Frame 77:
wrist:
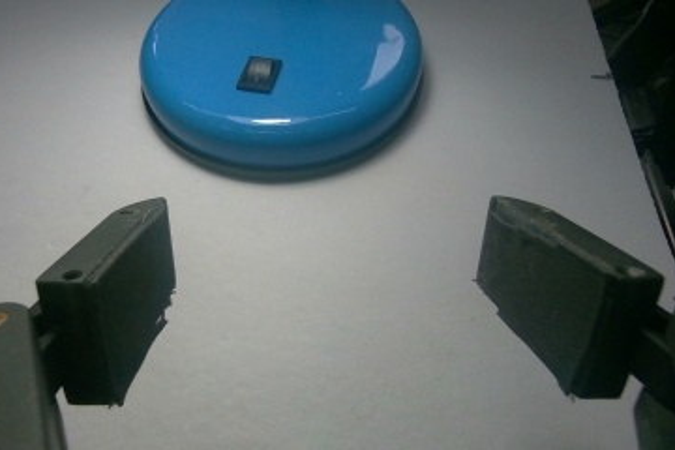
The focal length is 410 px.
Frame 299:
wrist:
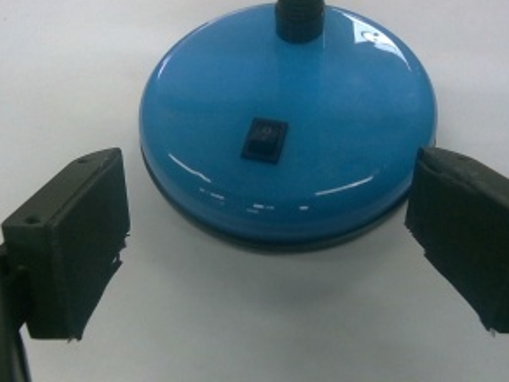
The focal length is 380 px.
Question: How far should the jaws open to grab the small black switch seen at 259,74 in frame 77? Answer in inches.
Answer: 0.6

